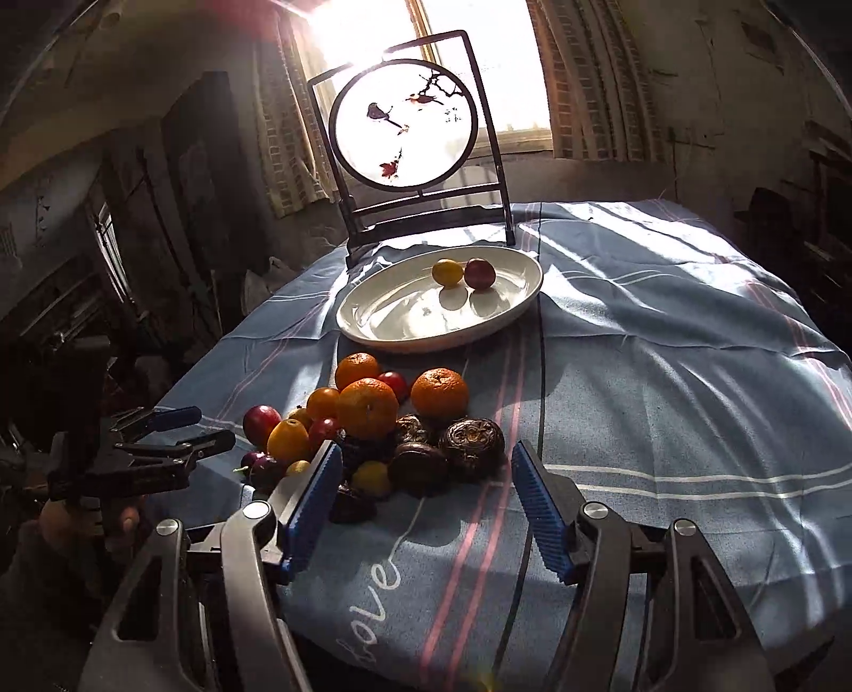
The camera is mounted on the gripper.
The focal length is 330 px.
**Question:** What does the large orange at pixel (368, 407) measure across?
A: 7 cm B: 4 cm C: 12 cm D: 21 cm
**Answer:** B: 4 cm

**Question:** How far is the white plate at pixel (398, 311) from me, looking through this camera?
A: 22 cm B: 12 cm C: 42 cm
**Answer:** C: 42 cm

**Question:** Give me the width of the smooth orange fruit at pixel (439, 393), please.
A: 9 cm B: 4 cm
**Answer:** B: 4 cm

